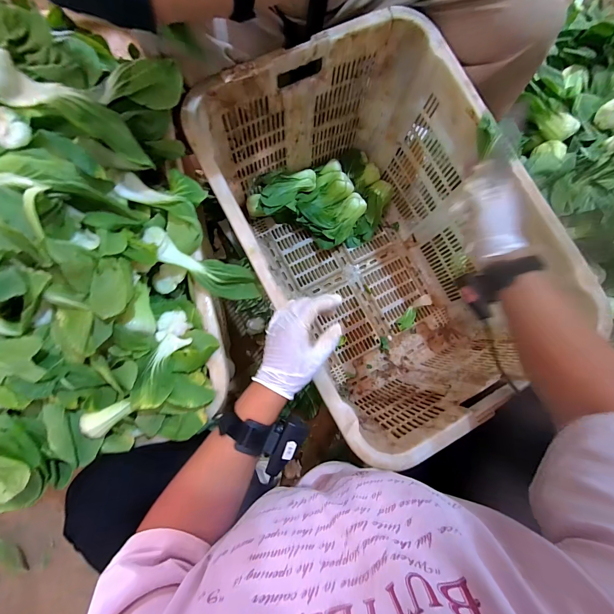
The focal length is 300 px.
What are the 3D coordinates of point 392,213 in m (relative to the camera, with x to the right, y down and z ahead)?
(0.240, -0.261, 0.852)

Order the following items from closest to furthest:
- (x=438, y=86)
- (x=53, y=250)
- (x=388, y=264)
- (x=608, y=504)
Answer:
(x=608, y=504), (x=53, y=250), (x=438, y=86), (x=388, y=264)

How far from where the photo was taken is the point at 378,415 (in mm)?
609

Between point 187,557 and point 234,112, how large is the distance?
0.653m

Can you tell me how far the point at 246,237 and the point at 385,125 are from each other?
50.7 cm

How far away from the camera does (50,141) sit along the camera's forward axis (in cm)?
37.6

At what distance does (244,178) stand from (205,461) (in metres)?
0.623

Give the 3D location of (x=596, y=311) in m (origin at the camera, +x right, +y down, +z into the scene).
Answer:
(0.452, 0.008, 0.472)

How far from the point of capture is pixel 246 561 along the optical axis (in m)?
0.236

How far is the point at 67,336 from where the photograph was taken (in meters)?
0.349

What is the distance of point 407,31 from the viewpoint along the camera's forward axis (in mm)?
549

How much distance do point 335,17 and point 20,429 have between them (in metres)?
0.799

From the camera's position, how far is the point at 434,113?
605mm

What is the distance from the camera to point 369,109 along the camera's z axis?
73.1cm

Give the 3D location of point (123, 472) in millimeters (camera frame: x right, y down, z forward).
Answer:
(-231, 208, 378)

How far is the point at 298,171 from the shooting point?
2.627ft

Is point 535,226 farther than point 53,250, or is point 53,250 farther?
point 535,226

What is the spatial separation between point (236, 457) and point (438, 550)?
0.728 feet

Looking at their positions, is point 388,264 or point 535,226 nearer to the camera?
point 535,226

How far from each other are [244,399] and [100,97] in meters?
0.446

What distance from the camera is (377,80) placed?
26.03 inches

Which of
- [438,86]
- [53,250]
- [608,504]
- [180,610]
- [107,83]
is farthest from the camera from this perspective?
[438,86]

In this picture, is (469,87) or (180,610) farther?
(469,87)
